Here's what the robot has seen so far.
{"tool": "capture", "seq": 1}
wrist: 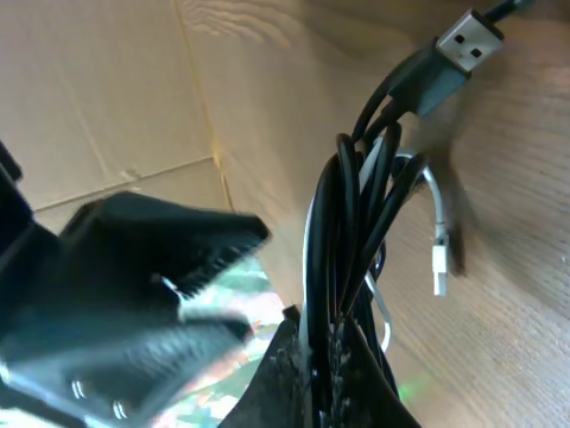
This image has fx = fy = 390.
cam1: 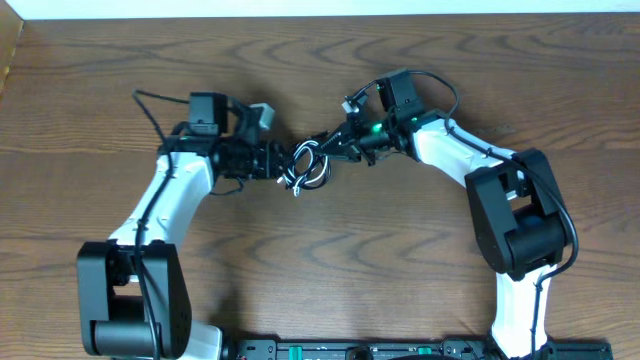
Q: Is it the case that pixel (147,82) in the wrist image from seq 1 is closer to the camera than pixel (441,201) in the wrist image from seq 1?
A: No
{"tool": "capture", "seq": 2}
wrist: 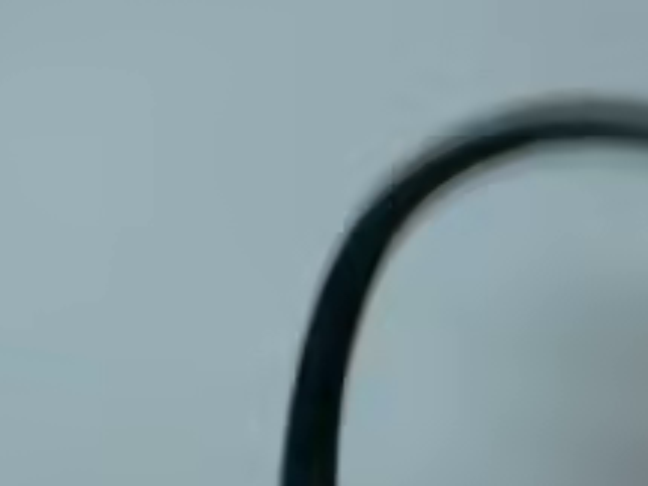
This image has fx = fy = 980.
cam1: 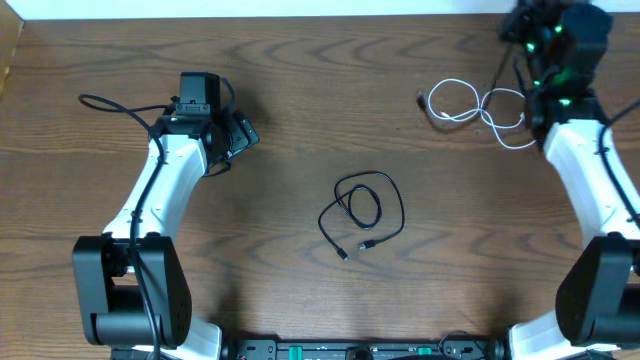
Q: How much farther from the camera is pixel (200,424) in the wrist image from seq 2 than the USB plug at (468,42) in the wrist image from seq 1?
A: 10.4 inches
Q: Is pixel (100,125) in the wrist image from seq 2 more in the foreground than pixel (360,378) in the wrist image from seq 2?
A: Yes
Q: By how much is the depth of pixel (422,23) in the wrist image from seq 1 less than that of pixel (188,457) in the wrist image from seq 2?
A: 8.5 inches
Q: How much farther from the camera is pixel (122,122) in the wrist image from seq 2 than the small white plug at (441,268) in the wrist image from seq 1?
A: 4.5 inches
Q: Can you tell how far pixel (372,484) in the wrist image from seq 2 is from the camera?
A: 14.5 inches
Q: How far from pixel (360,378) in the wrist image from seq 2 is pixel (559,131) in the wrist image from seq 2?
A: 4.3 inches
